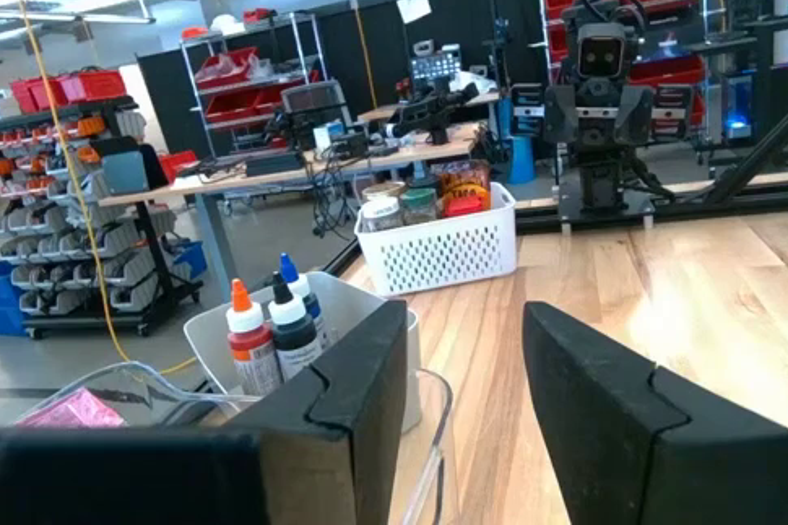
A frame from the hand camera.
Query: What is the remaining forward travel for the fingers to reach the blue cap?
Options: 21.9 centimetres | 32.3 centimetres | 47.6 centimetres
Result: 32.3 centimetres
Query: Which side of the fingers is the blue cap on, and how far over?
Options: right 12.6 centimetres | left 12.6 centimetres
Result: left 12.6 centimetres
